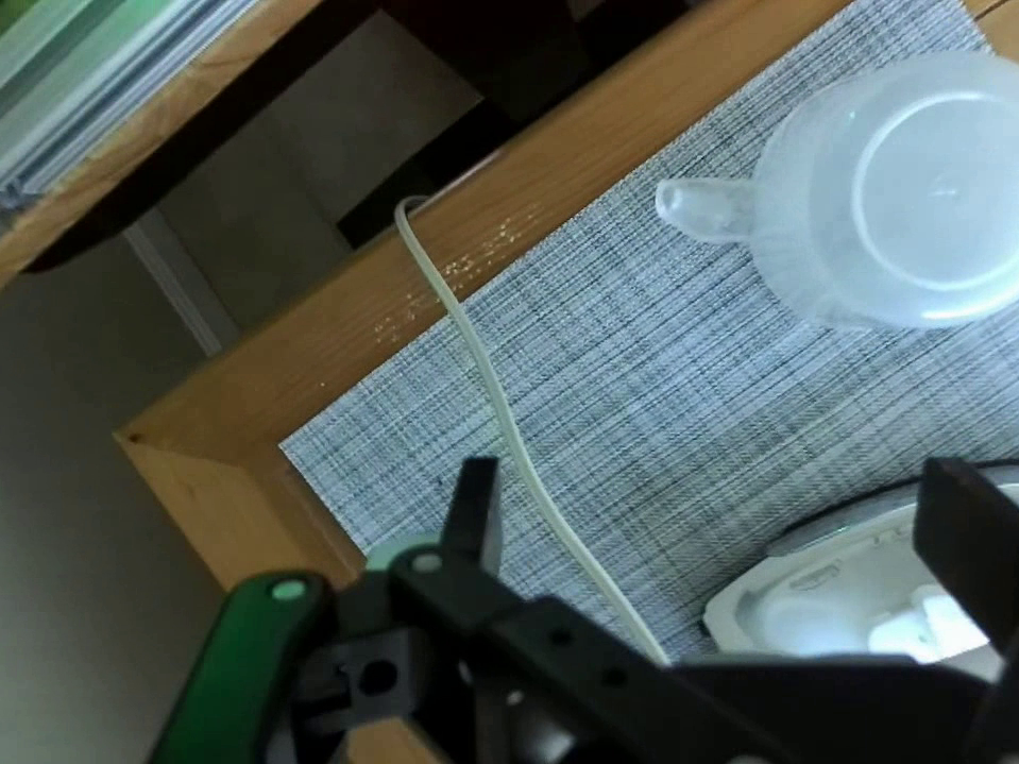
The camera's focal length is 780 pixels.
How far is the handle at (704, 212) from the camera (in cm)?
40.2
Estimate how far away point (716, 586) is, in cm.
46.1
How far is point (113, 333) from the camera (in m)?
0.913
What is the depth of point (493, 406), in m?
0.449
